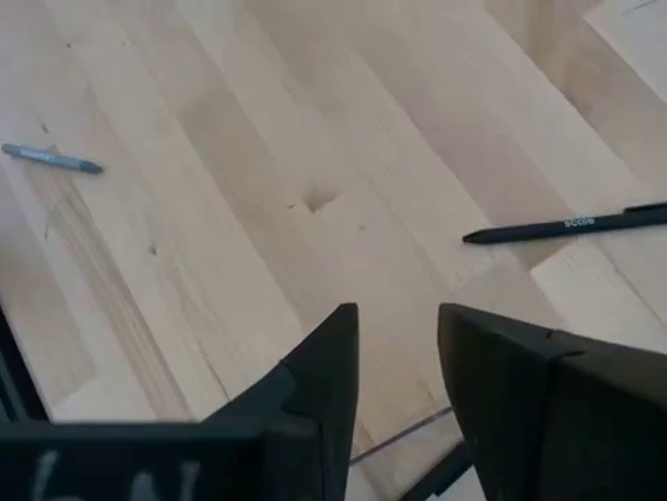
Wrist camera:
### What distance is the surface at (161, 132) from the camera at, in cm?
Roughly 35.9 cm.

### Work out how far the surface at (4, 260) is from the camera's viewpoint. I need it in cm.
Roughly 36.7 cm.

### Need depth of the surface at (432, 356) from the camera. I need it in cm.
Roughly 28.6 cm.

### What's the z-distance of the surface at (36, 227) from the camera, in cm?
Roughly 36.6 cm.

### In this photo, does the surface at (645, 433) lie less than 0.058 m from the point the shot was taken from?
Yes.

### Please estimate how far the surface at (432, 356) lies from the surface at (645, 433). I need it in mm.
Roughly 249 mm.

